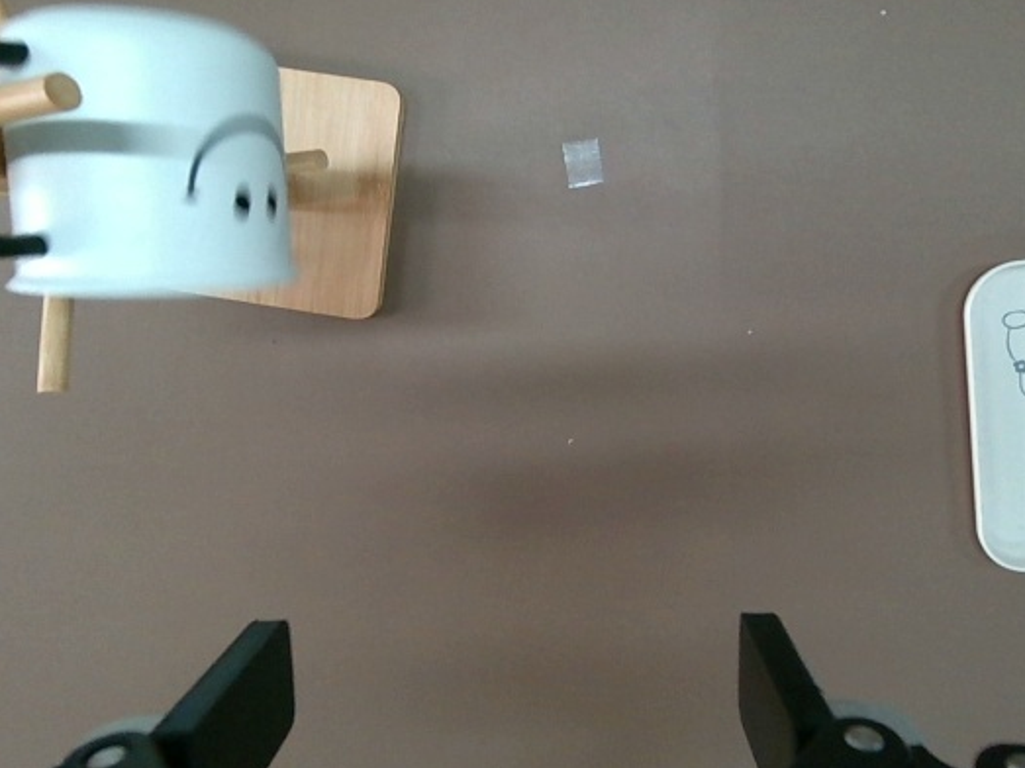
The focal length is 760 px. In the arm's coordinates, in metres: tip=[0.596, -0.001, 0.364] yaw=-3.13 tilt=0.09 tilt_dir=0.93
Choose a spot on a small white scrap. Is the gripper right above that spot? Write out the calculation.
Small white scrap: pixel (583, 153)
Where the gripper would land: (584, 349)
Offset right in the image ≈ 0.001 m
Offset up in the image ≈ 0.133 m
Image right, in the arm's axes = (cos(yaw), sin(yaw)) = (cos(-3.13), sin(-3.13)) = (-1.000, -0.012)
Image up, in the arm's axes = (-sin(yaw), cos(yaw)) = (0.012, -1.000)
Move = offset right × image right + offset up × image up = 0.001 × (-1.000, -0.012) + 0.133 × (0.012, -1.000) = (0.001, -0.133) m
New position = tip + move = (0.596, -0.001) + (0.001, -0.133) = (0.597, -0.134) m
Distance to move = √(0.001² + (-0.133)²) = 0.133 m
Lined up (within 0.02 m)? 0.133 ≥ 0.02, so no
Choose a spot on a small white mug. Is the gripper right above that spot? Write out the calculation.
Small white mug: pixel (146, 191)
Where the gripper would land: (584, 349)
Offset right in the image ≈ -0.129 m
Offset up in the image ≈ 0.102 m
Image right, in the arm's axes = (cos(yaw), sin(yaw)) = (cos(-3.13), sin(-3.13)) = (-1.000, -0.012)
Image up, in the arm's axes = (-sin(yaw), cos(yaw)) = (0.012, -1.000)
Move = offset right × image right + offset up × image up = -0.129 × (-1.000, -0.012) + 0.102 × (0.012, -1.000) = (0.130, -0.100) m
New position = tip + move = (0.596, -0.001) + (0.130, -0.100) = (0.726, -0.101) m
Distance to move = √(0.130² + (-0.100)²) = 0.164 m
Lined up (within 0.02 m)? 0.164 ≥ 0.02, so no
